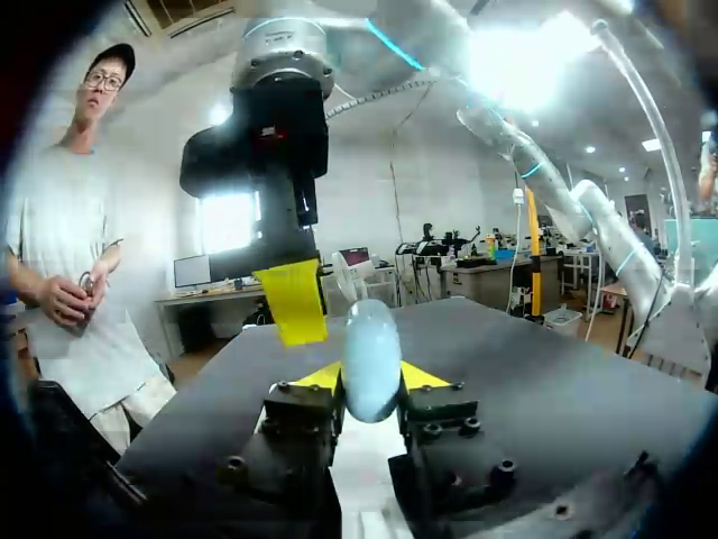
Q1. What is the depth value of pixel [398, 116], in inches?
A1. 101.7 inches from the camera.

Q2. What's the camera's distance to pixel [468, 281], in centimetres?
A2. Depth: 150.7 centimetres.

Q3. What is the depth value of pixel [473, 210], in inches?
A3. Close to 112.9 inches.

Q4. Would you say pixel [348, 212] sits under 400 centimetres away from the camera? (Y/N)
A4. Y

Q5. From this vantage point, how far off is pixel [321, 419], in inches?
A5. Its depth is about 2.5 inches.

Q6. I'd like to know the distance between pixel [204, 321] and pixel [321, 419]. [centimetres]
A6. It's about 309.9 centimetres.

